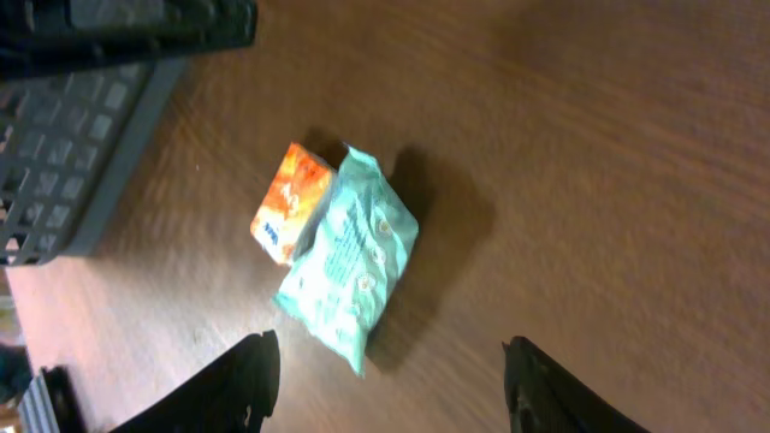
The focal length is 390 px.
the mint-green packet at <341, 280> width (real)	0.054 meters.
length of the mint-green packet at <341, 280>	0.104 meters.
depth reading for the mint-green packet at <341, 280>	0.223 meters.
